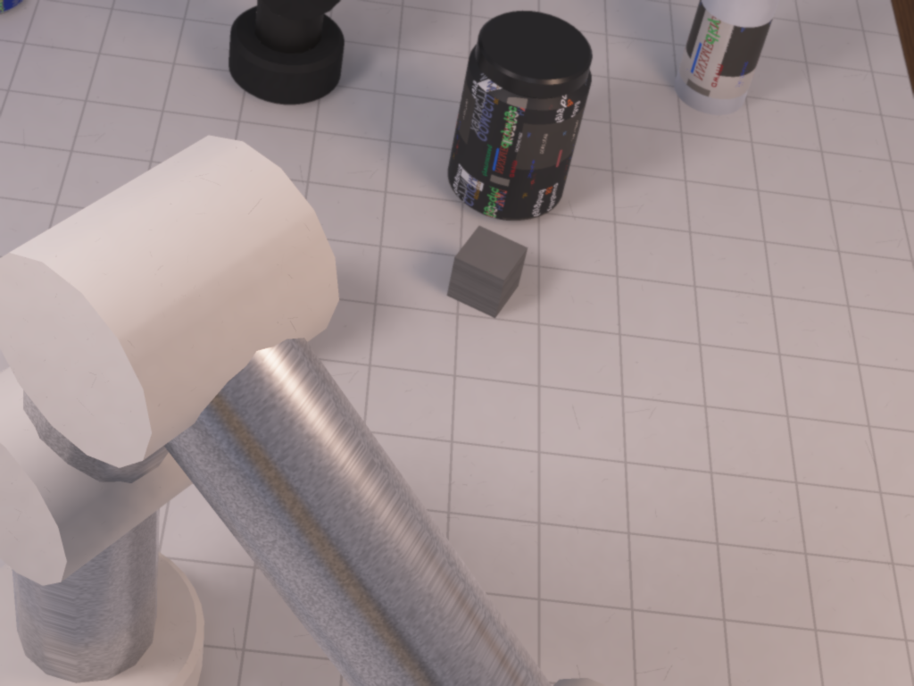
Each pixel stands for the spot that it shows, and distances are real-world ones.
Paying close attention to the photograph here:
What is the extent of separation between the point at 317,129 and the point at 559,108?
193 mm

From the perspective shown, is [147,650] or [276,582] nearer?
[276,582]

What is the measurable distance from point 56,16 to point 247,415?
0.686 m

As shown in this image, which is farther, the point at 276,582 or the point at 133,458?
the point at 276,582

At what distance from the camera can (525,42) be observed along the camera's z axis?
107.5 cm

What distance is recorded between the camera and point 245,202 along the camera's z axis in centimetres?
61.2

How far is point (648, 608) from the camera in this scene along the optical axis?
0.944 metres

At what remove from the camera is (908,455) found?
1.050 meters

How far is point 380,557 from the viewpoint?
0.649m

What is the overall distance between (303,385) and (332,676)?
0.985ft

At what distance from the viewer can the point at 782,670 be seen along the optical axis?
929 mm

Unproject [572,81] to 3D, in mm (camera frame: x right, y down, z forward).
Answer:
(72, -163, 1061)

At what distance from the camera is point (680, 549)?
0.975 m

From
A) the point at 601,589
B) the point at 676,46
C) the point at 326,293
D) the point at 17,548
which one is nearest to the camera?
the point at 326,293

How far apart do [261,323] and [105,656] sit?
270 mm

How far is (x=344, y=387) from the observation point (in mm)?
1020

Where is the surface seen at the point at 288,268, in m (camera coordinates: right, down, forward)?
(-0.061, -0.027, 0.616)

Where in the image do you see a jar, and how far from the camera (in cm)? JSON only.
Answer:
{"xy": [519, 115], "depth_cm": 106.7}
